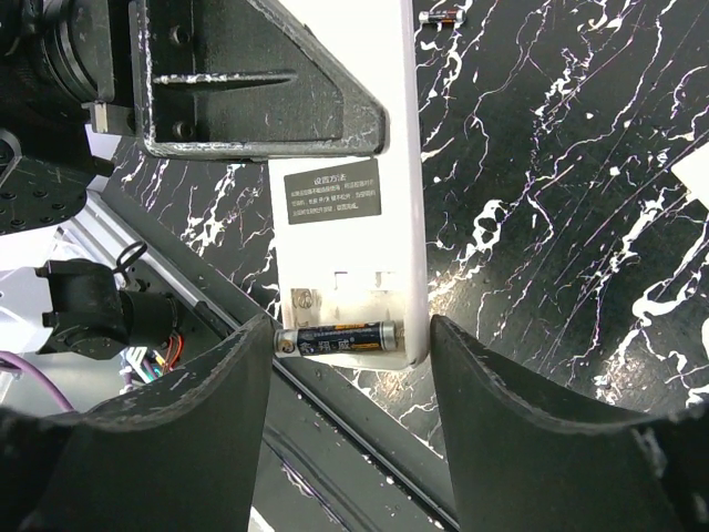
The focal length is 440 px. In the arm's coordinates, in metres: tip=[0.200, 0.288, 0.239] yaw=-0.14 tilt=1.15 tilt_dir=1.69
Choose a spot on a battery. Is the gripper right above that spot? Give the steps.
Battery: pixel (366, 337)
Spot straight below the gripper: (353, 327)
Offset right in the picture ≈ 0.009 m
Offset up in the picture ≈ -0.004 m
Picture right, in the arm's axes = (cos(yaw), sin(yaw)) = (cos(-0.14), sin(-0.14)) = (0.990, -0.140)
Picture up, in the arm's axes = (-sin(yaw), cos(yaw)) = (0.140, 0.990)
Move = offset right × picture right + offset up × picture up = 0.009 × (0.990, -0.140) + (-0.004) × (0.140, 0.990) = (0.008, -0.005) m
New position = tip + move = (0.200, 0.288) + (0.008, -0.005) = (0.208, 0.283) m
Distance to move = √(0.008² + (-0.005)²) = 0.009 m
Lined up (within 0.02 m)? 0.009 < 0.02, so yes
